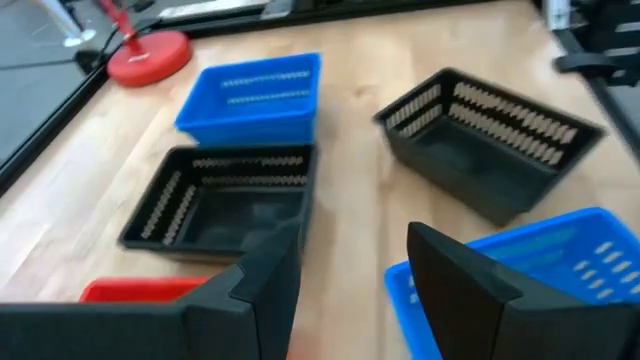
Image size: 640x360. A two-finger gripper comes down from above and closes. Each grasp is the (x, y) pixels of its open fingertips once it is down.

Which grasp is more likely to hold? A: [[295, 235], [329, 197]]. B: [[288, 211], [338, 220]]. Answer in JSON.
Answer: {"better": "B", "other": "slips"}

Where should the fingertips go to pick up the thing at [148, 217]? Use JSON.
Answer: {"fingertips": [[177, 288], [194, 238]]}

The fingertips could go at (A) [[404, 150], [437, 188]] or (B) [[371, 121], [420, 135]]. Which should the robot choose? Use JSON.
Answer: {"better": "B", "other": "too_narrow"}

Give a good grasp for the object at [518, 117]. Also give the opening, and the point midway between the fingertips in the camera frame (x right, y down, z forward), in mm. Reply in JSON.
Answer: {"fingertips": [[398, 183], [441, 154]], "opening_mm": 54, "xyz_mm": [91, -14, 303]}

